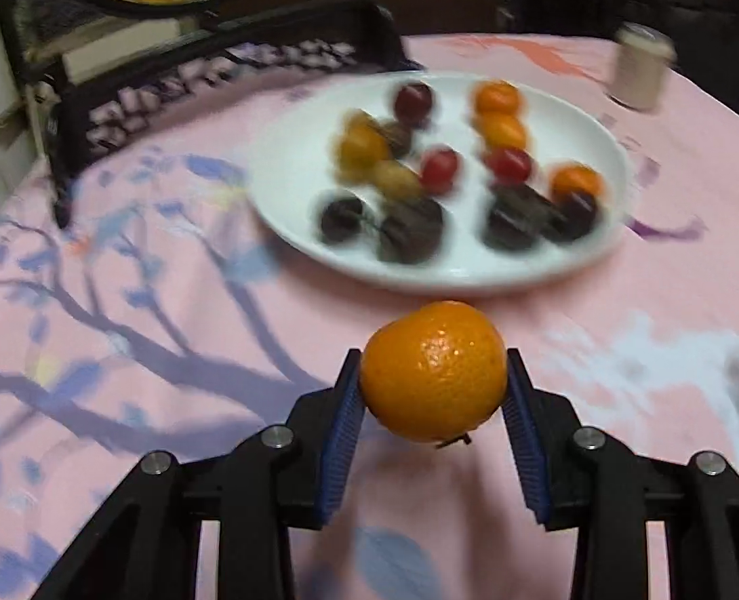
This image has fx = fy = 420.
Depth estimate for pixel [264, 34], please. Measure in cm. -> Roughly 34.4 centimeters.
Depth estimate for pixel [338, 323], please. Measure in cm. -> Roughly 21.0 centimeters.
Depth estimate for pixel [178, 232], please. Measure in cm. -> Roughly 26.4 centimeters.
